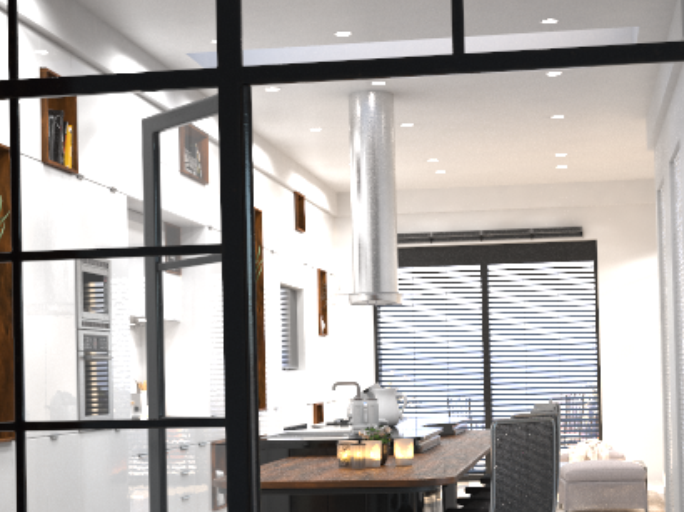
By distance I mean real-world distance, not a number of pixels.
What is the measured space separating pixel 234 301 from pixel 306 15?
87cm

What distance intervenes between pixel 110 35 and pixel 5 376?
3.53 ft

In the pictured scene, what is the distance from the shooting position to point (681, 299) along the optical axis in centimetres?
1011

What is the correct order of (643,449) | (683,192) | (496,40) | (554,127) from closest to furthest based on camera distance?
(496,40), (683,192), (554,127), (643,449)

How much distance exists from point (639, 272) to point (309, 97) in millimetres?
6487

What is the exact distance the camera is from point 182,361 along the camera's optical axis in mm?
4385

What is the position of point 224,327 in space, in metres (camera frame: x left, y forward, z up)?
(0.35, 4.36, -0.21)

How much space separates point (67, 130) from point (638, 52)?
5.58 ft

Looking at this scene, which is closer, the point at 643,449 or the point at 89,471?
the point at 89,471

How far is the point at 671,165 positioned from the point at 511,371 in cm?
673

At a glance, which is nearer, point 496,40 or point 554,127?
point 496,40

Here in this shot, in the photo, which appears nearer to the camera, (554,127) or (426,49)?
(426,49)

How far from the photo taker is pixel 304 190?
15028 mm

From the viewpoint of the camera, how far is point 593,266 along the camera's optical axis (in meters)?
16.8

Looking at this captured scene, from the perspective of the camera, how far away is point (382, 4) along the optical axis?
14.3 feet

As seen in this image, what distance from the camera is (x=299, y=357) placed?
15.0m

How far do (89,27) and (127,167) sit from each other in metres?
0.44

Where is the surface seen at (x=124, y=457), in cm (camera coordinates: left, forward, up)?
(65, 439, -60)

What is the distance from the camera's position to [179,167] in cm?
443

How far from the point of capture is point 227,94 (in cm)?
441

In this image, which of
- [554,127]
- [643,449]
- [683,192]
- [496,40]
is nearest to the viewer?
[496,40]

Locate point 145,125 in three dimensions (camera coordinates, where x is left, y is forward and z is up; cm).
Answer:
(59, 446, 39)

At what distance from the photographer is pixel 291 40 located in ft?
14.5
